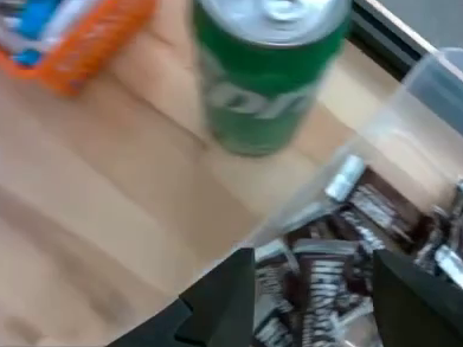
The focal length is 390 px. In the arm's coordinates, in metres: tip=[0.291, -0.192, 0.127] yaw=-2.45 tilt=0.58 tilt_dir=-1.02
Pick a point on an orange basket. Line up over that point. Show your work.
Orange basket: pixel (107, 25)
Spot straight below the gripper: (287, 280)
Error right in the picture ≈ -0.103 m
Error up in the picture ≈ 0.137 m
Picture right, in the arm's axes = (cos(yaw), sin(yaw)) = (cos(-2.45), sin(-2.45)) = (-0.770, -0.638)
Picture up, in the arm's axes = (-sin(yaw), cos(yaw)) = (0.638, -0.770)
Move = error right × picture right + error up × picture up = -0.103 × (-0.770, -0.638) + 0.137 × (0.638, -0.770) = (0.167, -0.040) m
Target = tip + move = (0.291, -0.192) + (0.167, -0.040) = (0.458, -0.232) m
Length of the move = √(0.167² + (-0.040)²) = 0.172 m
Already lined up (within 0.02 m)? 0.172 ≥ 0.02, so no
